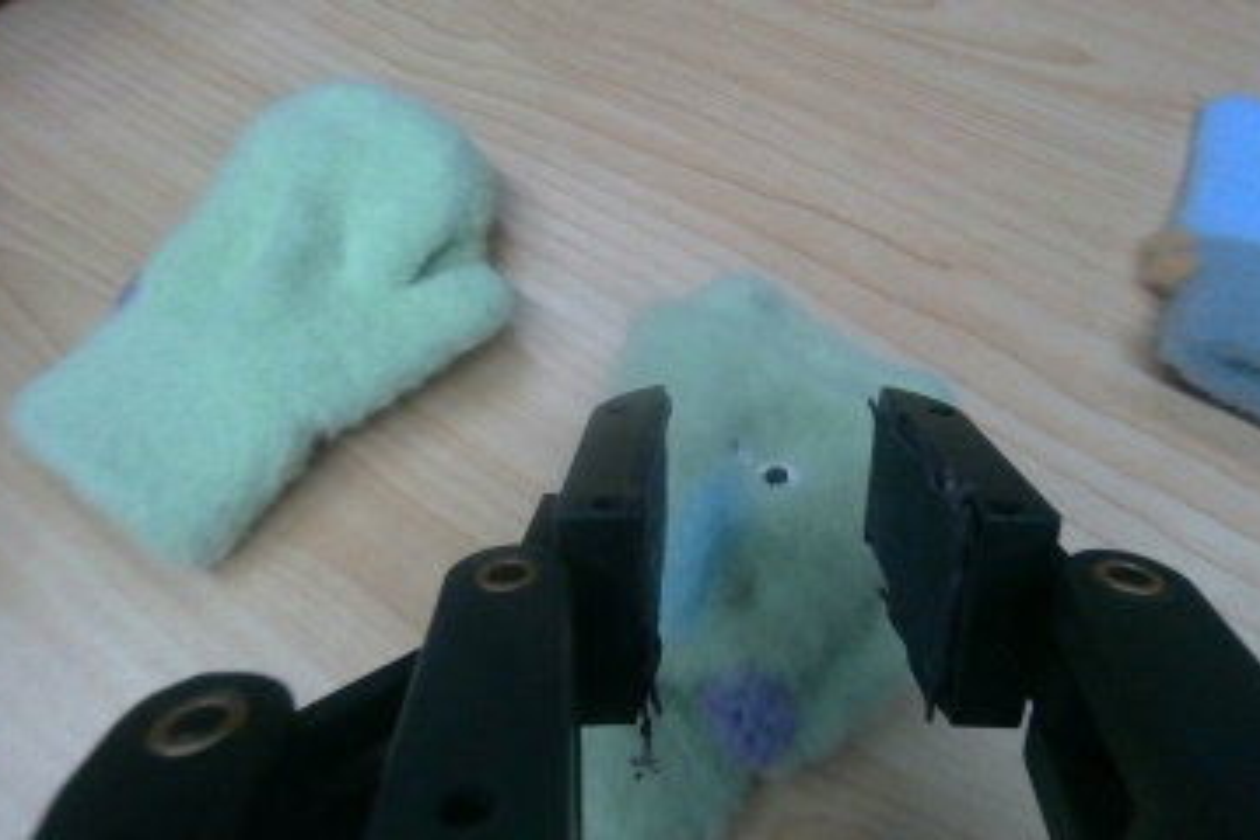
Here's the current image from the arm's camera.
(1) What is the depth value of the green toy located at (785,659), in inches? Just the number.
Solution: 5.3
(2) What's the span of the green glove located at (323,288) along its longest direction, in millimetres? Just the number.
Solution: 107
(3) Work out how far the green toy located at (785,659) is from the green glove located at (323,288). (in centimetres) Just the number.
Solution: 12.3
